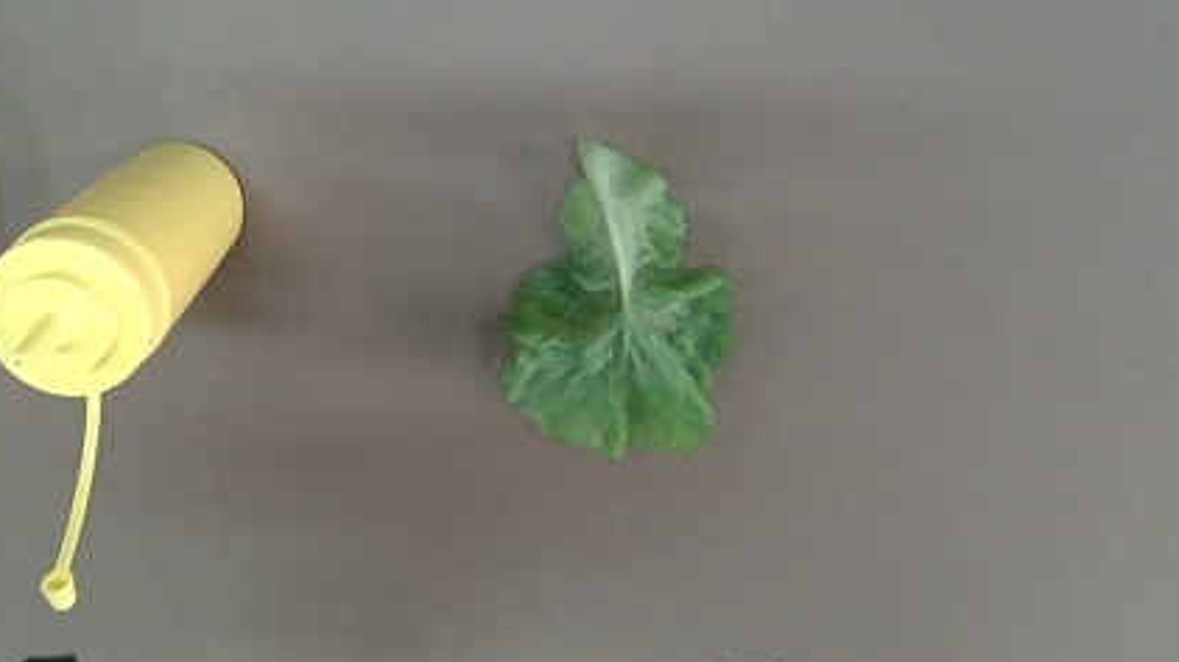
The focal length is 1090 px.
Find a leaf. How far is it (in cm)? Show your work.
Pixel: (621, 331)
Edges: (586, 448), (667, 186)
Size in pixels = √((667 - 586)² + (448 - 186)²) = 274 px
Actual size ≈ 14.7 cm
Depth = focal length × actual size / size in pixels = 1090 × 14.7 / 274 = 58.5 cm
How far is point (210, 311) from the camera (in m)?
0.563
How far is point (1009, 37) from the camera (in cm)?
50.8
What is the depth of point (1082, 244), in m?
0.542
